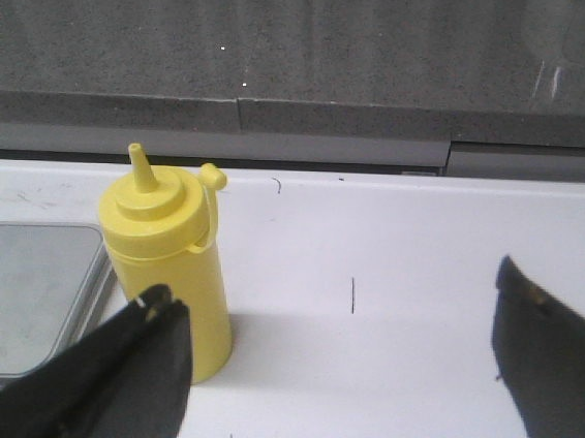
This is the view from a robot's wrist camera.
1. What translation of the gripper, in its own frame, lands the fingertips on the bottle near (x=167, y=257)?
The gripper should go 0.093 m to the left, 0.071 m down and 0.153 m forward.
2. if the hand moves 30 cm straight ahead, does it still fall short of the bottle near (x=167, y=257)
no
